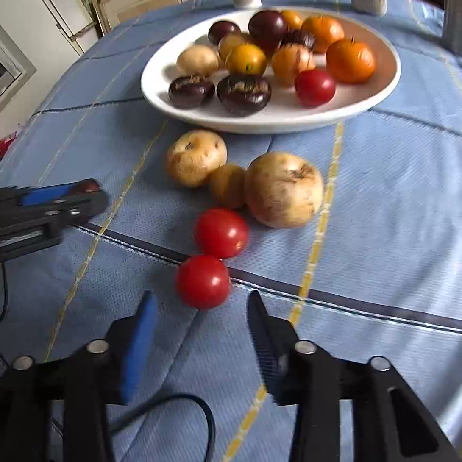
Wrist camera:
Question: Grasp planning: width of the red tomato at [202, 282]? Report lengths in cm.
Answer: 2.8 centimeters

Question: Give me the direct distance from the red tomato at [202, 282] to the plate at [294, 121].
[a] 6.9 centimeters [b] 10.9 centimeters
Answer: b

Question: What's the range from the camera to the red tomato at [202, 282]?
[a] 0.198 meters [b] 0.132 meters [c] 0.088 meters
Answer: b

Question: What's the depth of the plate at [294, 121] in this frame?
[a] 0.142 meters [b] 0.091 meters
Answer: a

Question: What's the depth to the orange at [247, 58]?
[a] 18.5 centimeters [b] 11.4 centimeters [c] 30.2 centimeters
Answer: a

